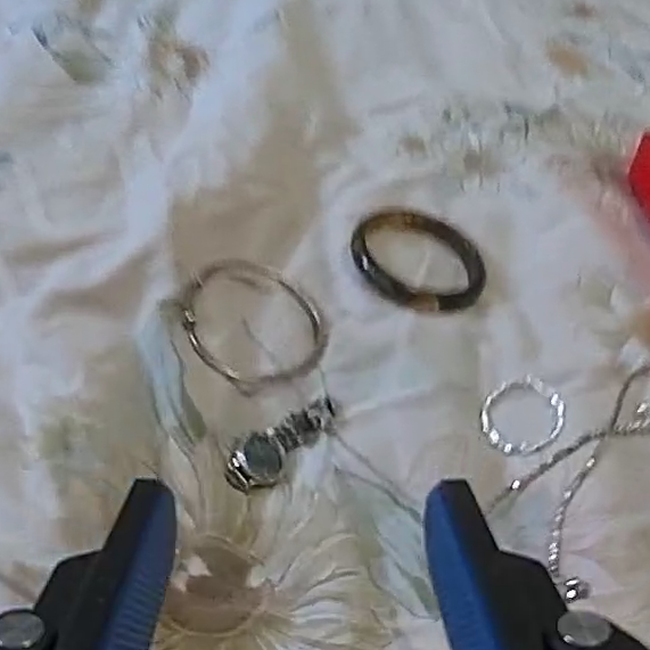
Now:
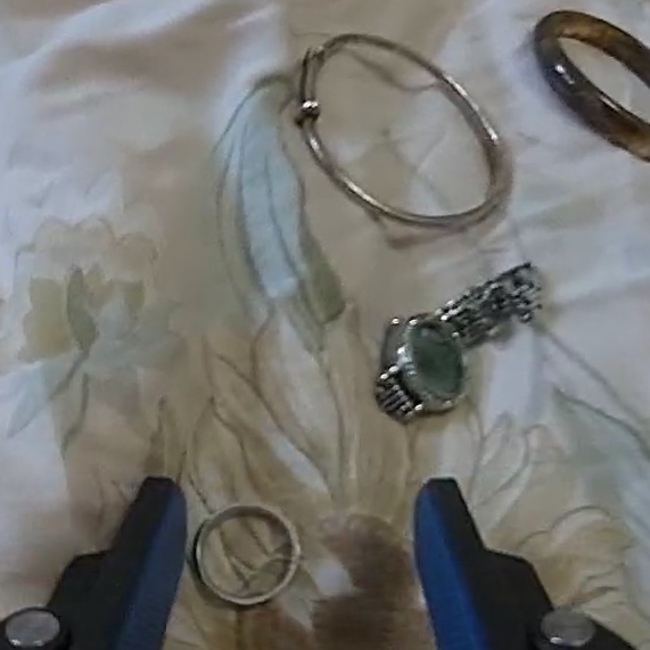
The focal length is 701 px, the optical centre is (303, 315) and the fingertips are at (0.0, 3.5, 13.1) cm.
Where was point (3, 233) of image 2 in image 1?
[25, 401]
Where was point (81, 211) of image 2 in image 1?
[63, 389]
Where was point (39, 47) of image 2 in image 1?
[34, 289]
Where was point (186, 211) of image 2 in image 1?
[119, 384]
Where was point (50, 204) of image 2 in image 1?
[47, 386]
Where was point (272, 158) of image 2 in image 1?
[166, 351]
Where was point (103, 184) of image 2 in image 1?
[74, 374]
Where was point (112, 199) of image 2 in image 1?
[79, 382]
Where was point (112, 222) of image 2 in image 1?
[79, 394]
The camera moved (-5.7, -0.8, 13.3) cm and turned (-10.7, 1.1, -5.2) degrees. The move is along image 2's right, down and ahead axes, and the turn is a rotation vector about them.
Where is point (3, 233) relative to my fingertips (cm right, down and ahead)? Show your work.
Match in image 1: (25, 401)
Lens distortion: too large to triangulate
Depth by eye ≈ 13.6 cm
Right of the camera ≈ -6.2 cm
Down from the camera ≈ -1.7 cm
From the fingertips = (right, down, depth) - fingertips = (-6.2, -1.7, 13.6) - (0.0, 3.5, 13.1) = (-6.2, -5.2, 0.5) cm
If I closed now, would that point be between the fingertips? no
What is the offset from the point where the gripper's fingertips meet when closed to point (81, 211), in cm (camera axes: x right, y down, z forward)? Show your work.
Match in image 1: (63, 389)
Lens distortion: too large to triangulate
Depth by eye ≈ 14.0 cm
Right of the camera ≈ -4.6 cm
Down from the camera ≈ -2.2 cm
From the fingertips = (right, down, depth) - fingertips = (-4.6, -2.2, 14.0) - (0.0, 3.5, 13.1) = (-4.6, -5.7, 0.9) cm
If I closed now, would that point be between the fingertips? no
